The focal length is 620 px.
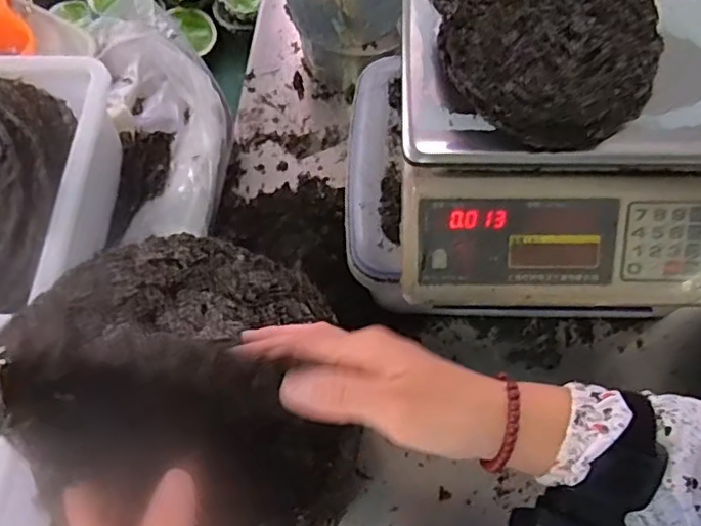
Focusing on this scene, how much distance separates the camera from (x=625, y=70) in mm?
547

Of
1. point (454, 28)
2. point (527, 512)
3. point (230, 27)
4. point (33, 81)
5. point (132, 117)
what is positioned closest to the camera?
point (527, 512)

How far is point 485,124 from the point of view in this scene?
542 mm

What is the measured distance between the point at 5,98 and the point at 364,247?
14.97 inches

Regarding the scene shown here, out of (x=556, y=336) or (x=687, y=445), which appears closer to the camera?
(x=687, y=445)

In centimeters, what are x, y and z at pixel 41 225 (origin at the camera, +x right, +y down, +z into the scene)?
(-26.9, -3.1, 56.3)

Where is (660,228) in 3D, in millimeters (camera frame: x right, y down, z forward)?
(292, -32, 562)

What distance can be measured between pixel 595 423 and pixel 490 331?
51.1cm

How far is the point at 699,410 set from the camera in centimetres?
29.8

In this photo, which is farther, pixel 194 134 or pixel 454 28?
pixel 194 134

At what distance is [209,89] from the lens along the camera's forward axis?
0.77m

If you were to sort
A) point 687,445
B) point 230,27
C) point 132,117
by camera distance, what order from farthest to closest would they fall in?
point 230,27 → point 132,117 → point 687,445

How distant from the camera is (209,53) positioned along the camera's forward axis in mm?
1934

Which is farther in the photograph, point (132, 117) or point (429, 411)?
point (132, 117)

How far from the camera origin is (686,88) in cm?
57.4

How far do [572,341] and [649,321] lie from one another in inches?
4.09

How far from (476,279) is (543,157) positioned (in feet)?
0.43

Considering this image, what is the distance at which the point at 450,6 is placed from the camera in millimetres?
572

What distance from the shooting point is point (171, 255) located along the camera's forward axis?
1.345 ft

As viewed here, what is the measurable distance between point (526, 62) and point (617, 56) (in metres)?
0.09

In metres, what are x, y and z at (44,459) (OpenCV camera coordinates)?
(-0.142, 0.092, 0.292)

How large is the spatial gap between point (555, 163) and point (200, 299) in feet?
1.10

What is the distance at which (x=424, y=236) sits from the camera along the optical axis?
1.922ft
